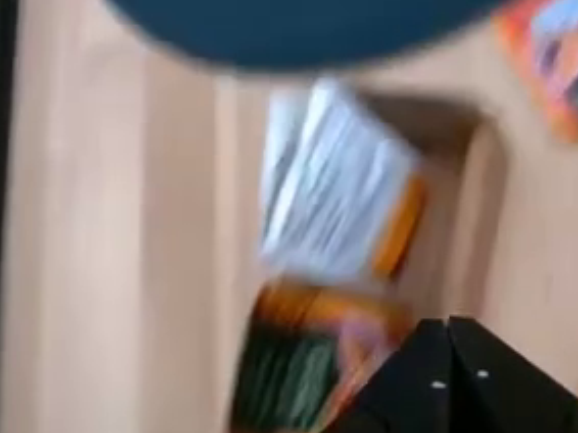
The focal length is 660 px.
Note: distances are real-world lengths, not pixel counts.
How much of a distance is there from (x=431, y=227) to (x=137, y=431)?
0.608 ft

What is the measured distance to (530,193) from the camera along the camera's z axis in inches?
11.57

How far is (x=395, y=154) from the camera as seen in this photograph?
0.271 meters

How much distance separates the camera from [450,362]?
3.37 inches

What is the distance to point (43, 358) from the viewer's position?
0.384m

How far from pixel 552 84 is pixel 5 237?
320mm

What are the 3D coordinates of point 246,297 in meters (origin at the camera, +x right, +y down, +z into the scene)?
(-0.021, 0.041, 0.342)

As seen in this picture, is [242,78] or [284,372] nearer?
[284,372]

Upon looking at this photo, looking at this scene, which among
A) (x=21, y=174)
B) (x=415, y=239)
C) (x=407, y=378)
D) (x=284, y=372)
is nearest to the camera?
(x=407, y=378)

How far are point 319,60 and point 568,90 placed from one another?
12.8cm

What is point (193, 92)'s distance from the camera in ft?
1.251

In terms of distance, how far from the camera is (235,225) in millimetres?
352

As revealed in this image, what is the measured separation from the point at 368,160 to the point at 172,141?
153mm

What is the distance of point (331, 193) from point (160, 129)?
6.45 inches

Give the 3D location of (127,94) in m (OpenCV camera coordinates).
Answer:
(-0.092, -0.070, 0.399)

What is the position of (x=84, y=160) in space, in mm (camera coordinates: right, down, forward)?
(-117, -32, 402)

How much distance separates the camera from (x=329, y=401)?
0.828ft

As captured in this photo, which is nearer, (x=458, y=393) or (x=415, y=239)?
(x=458, y=393)

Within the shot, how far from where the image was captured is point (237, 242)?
35.0cm

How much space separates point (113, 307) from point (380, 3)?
216mm

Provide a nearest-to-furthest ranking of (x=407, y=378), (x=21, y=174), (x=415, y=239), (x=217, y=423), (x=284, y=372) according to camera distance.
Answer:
(x=407, y=378)
(x=284, y=372)
(x=415, y=239)
(x=217, y=423)
(x=21, y=174)

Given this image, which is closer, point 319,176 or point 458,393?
point 458,393

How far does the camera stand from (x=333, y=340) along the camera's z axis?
0.834 feet
